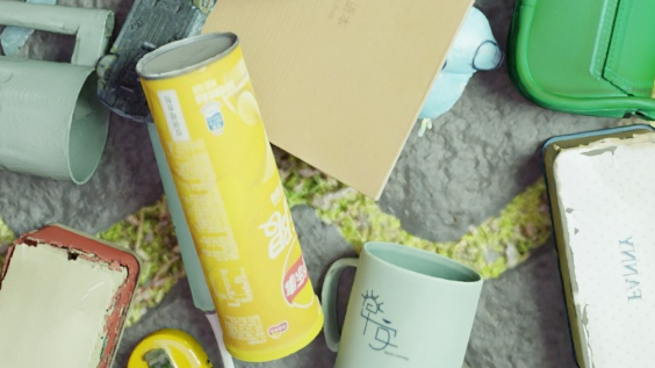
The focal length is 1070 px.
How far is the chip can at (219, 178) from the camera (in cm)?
70.7
